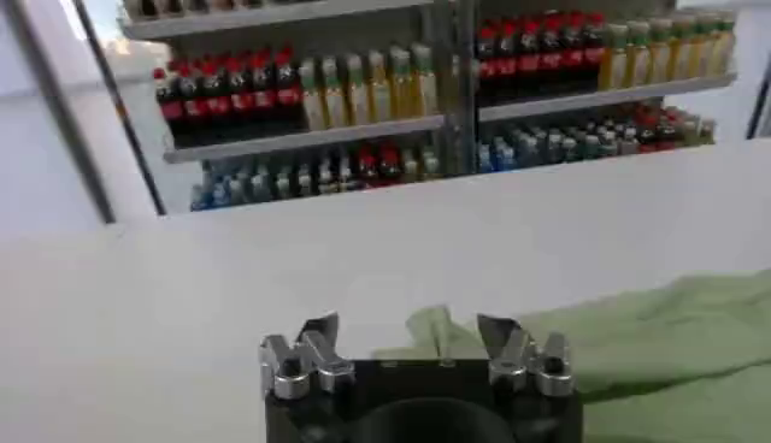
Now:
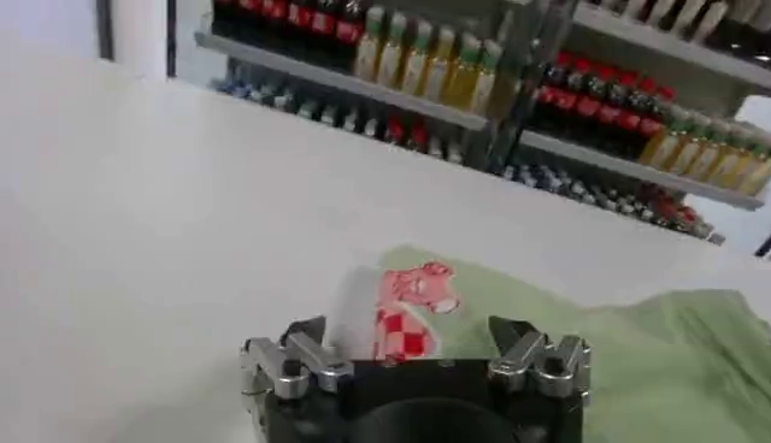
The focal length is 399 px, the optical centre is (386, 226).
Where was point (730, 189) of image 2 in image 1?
[699, 76]
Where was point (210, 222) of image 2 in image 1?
[217, 333]
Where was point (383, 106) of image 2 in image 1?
[349, 143]
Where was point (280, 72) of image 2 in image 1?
[248, 155]
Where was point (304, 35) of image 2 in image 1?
[254, 116]
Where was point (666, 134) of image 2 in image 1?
[613, 54]
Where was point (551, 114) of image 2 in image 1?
[499, 84]
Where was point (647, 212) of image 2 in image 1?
[630, 130]
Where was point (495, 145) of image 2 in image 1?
[461, 133]
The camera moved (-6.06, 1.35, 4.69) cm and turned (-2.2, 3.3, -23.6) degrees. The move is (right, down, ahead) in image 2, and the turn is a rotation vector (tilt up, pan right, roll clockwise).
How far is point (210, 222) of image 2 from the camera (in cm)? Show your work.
Match in image 1: (217, 333)
Lens distortion: small
Without the rotation = (217, 333) rotated by (2.2, -3.3, 23.6) degrees = (164, 237)
Shift in x = 164 - 210 = -46 px
Pixels from centre = 164 - 386 = -222 px
Depth = (focal length × move right - pixels from centre × move ahead) / shift = (399 × (-6.06) - (-222) × 4.69) / (-46) = (-2417.94 - (-1041.18)) / (-46) = -1376.76 / (-46) = 29.9 cm
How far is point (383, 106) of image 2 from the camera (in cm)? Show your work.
Match in image 1: (349, 143)
Lens distortion: small
Without the rotation = (349, 143) rotated by (2.2, -3.3, 23.6) degrees = (366, 114)
Shift in x = 366 - 383 = -17 px
Pixels from centre = 366 - 386 = -20 px
Depth = (focal length × move right - pixels from centre × move ahead) / shift = (399 × (-6.06) - (-20) × 4.69) / (-17) = (-2417.94 - (-93.8)) / (-17) = -2324.14 / (-17) = 136.7 cm
